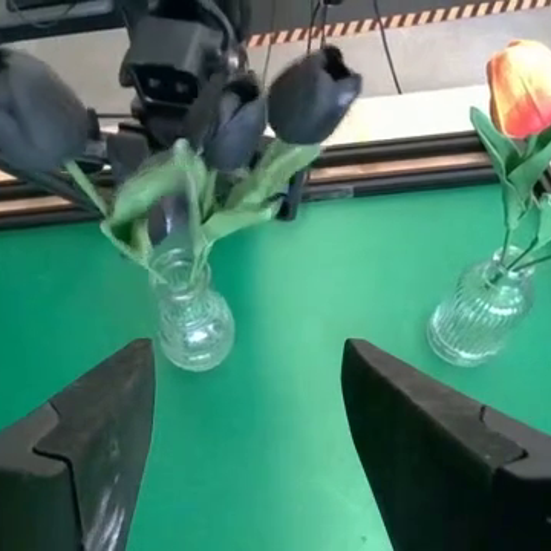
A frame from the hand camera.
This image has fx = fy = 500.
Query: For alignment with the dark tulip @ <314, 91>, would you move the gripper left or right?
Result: right
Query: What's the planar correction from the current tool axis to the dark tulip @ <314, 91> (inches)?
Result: 1.6 right / 2.2 up
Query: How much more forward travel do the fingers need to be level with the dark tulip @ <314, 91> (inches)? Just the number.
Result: 5.8
